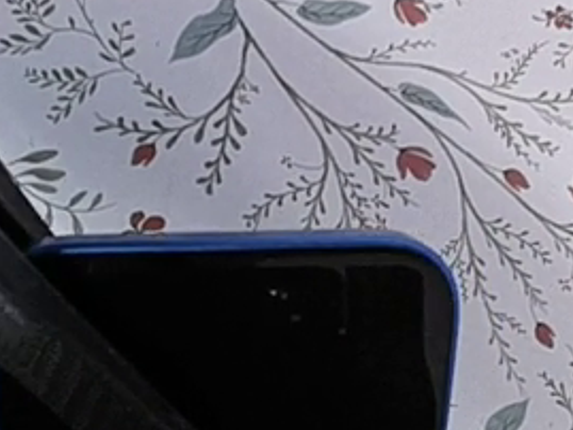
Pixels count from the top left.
The point at (390, 237) lies at roughly 0.10 m from the camera.
Comparing the point at (531, 62) and the point at (335, 237), the smaller distance from the camera belongs to the point at (335, 237).
Between the point at (390, 237) and the point at (156, 416), the distance is 0.04 m.
The point at (30, 392) sits 0.10 m from the camera.
In camera coordinates, the point at (309, 169) has a depth of 0.27 m.
